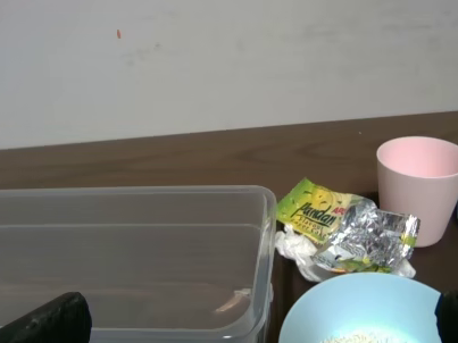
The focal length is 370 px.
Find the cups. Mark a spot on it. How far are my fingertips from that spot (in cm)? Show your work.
Where the fingertips would meet: at (261, 310), depth: about 9.5 cm
Cups: at (422, 185), depth: about 28.9 cm
Ahead = object depth - fingertip depth = 28.9 - 9.5 = 19.4 cm
Right of the fingertips: about 12.4 cm
Down from the fingertips: about -2.9 cm
Distance = sqrt(ahead^2 + right^2 + down^2) = sqrt(19.4^2 + 12.4^2 + (-2.9)^2) = 23.2 cm
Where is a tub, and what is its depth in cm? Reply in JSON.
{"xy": [82, 260], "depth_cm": 32.1}
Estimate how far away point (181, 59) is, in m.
0.563
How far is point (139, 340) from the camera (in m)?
0.182
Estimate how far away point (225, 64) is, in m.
0.567
